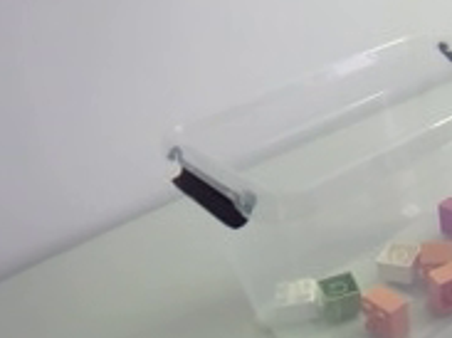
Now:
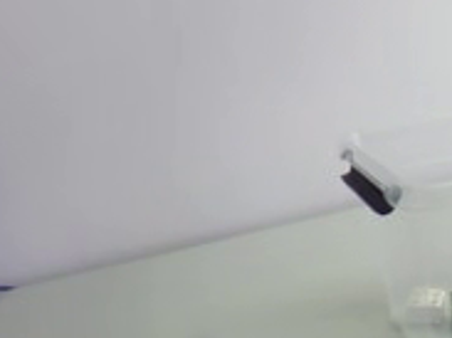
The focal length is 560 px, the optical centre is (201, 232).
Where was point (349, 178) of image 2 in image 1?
[183, 183]
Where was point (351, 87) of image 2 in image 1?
[167, 63]
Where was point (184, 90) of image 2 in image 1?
out of view
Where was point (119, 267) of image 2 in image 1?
out of view
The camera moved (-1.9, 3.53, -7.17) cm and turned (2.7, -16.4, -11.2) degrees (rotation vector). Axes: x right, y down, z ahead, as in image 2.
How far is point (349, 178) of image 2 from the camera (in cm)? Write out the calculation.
Same point in image 1: (183, 183)
Lens distortion: small
With the camera's turn undone = (183, 183) rotated by (-2.7, 16.4, 11.2) degrees = (353, 222)
Disparity in y = 222 - 178 = 44 px
Pixels from centre = 222 - 232 = -10 px
Depth = (focal length * move down - pixels from centre * move ahead) / disparity = (560 * 3.53 - (-10) * (-7.17)) / 44 = (1976.8 - 71.7) / 44 = 1905.1 / 44 = 43.3 cm
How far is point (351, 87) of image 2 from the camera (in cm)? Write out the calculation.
Same point in image 1: (167, 63)
Lens distortion: too large to triangulate
Depth ≈ 75.9 cm
